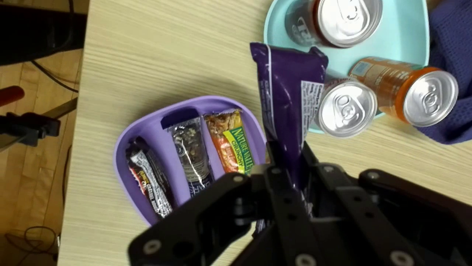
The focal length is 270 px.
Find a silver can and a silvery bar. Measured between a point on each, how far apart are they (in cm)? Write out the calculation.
Silver can: pixel (346, 109), depth ~ 24.4 cm
Silvery bar: pixel (190, 151), depth ~ 32.7 cm
Difference in the image plane ~ 16.2 cm
Depth difference = 32.7 - 24.4 = 8.3 cm
Total distance = sqrt(difference in the image plane**2 + depth difference**2) = sqrt(16.2**2 + 8.3**2) = 18.2 cm
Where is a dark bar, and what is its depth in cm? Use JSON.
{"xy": [149, 177], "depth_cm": 33.9}
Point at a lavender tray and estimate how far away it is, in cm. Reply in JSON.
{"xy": [147, 127], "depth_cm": 33.5}
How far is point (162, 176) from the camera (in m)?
0.338
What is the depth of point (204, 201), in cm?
10.6
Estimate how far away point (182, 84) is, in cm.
32.6
